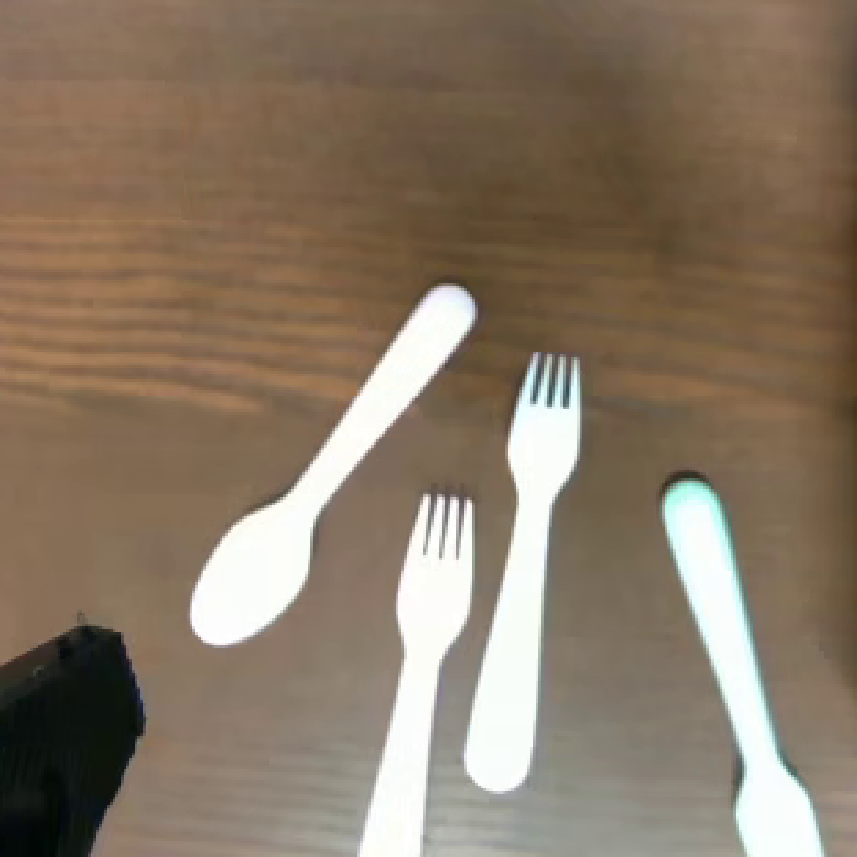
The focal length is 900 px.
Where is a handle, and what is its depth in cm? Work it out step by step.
Pixel: (443, 317)
Endpoints: (311, 502), (463, 290)
Span in the image = sqrt((463 - 311)^2 + (502 - 290)^2) = 261 px
Actual span ≈ 10.1 cm
Depth = focal length * actual span / span in the image = 900 * 10.1 / 261 = 34.8 cm
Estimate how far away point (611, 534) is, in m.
0.339
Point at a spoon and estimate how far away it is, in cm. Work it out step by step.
Pixel: (254, 569)
Endpoints: (205, 642), (459, 286)
Span in the image = sqrt((459 - 205)^2 + (642 - 286)^2) = 437 px
Actual span ≈ 16.4 cm
Depth = focal length * actual span / span in the image = 900 * 16.4 / 437 = 33.8 cm
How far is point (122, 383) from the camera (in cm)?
35.0
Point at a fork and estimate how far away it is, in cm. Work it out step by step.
Pixel: (547, 413)
Endpoints: (494, 792), (556, 354)
Span in the image = sqrt((556 - 494)^2 + (792 - 354)^2) = 442 px
Actual span ≈ 16.2 cm
Depth = focal length * actual span / span in the image = 900 * 16.2 / 442 = 33.0 cm
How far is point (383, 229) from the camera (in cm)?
36.7
